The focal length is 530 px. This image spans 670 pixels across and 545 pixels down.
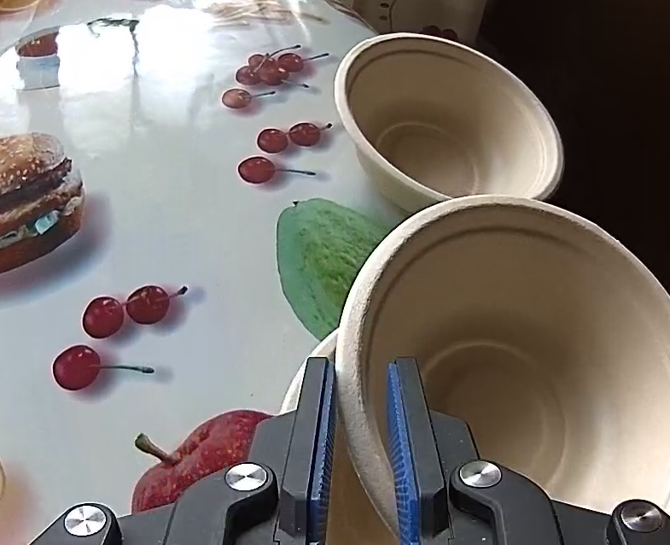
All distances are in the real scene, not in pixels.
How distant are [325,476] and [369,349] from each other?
0.059 meters

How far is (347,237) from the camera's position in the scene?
26.8cm

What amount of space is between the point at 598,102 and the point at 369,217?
30.17 inches

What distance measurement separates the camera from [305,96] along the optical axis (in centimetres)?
31.4

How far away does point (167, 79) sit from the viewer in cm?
29.2

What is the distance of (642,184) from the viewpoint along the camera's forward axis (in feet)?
2.676

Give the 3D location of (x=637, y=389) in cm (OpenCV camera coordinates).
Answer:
(10.8, 4.4, 16.3)

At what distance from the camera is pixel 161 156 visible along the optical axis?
0.856 ft

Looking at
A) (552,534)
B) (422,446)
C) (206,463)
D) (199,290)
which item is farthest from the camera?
(199,290)

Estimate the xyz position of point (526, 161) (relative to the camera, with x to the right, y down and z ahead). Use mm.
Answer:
(109, -62, 280)

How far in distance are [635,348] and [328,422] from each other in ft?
0.419

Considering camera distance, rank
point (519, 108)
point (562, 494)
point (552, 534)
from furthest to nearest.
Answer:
point (519, 108), point (562, 494), point (552, 534)

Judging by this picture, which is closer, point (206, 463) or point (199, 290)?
point (206, 463)

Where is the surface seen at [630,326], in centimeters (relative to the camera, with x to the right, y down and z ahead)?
(10.6, 2.1, 16.7)

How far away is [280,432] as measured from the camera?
9.6 cm

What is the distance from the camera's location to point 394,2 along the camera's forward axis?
0.503 metres

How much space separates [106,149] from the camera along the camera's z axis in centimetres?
25.2

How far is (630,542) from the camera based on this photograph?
0.061 meters

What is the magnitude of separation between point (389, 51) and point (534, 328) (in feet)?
0.603

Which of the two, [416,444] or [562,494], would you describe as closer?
[416,444]

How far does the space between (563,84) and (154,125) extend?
2.772ft

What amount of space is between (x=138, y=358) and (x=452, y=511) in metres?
0.160
